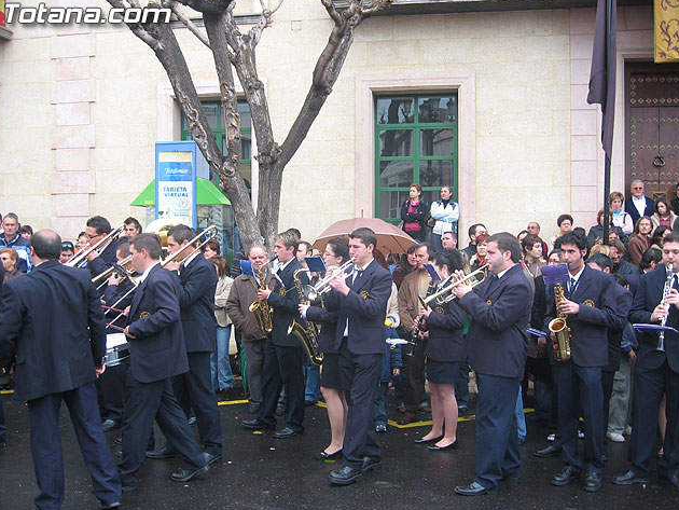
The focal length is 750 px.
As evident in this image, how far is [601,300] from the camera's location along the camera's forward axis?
588 cm

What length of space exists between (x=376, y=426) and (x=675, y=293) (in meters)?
3.23

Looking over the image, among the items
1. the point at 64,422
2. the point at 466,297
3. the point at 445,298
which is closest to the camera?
the point at 466,297

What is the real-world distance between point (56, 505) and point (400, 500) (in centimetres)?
243

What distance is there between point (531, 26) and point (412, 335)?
6.77 metres

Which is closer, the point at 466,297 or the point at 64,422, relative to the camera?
the point at 466,297

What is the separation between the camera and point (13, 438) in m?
7.26

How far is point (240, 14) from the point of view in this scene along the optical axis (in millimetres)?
12807

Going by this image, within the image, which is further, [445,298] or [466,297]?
[445,298]

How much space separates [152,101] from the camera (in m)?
13.2

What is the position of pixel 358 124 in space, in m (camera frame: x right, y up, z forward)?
(0.32, 2.19, 12.54)

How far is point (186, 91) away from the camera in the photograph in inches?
383

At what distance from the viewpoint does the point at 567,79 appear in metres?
12.0

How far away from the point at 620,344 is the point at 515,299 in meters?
1.45

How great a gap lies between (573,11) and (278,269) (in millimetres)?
7490

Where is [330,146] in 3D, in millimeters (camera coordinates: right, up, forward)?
(-155, 1840, 12621)

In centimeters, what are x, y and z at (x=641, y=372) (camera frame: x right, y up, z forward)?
(243, -94, 601)

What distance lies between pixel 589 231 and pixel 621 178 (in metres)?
1.04

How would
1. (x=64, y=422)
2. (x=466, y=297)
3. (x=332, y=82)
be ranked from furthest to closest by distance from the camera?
(x=332, y=82) > (x=64, y=422) > (x=466, y=297)

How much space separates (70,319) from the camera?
528 cm

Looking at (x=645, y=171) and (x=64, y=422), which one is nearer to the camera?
(x=64, y=422)

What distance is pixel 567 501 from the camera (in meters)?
5.56

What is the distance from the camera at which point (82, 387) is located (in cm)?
532
